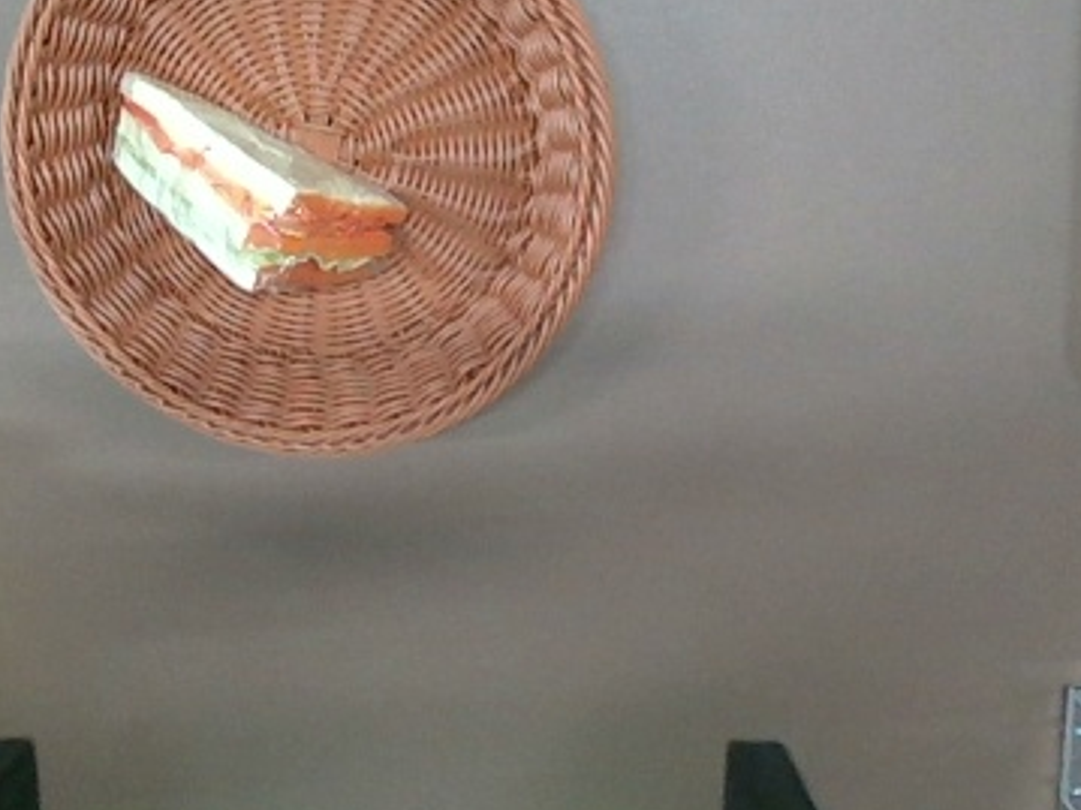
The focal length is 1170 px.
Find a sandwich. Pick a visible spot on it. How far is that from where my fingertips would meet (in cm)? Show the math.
Where the fingertips would meet: pixel (391, 760), depth ≈ 16.3 cm
Sandwich: pixel (272, 212), depth ≈ 49.5 cm
Ahead = object depth - fingertip depth = 49.5 - 16.3 = 33.2 cm
Right of the fingertips ≈ -7.5 cm
Down from the fingertips ≈ -12.6 cm
Total distance = √(ahead² + right² + down²) = √(33.2² + (-7.5)² + (-12.6)²) = 36.3 cm
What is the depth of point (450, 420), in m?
0.594
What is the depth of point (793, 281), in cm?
62.0
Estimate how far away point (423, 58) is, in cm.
58.3
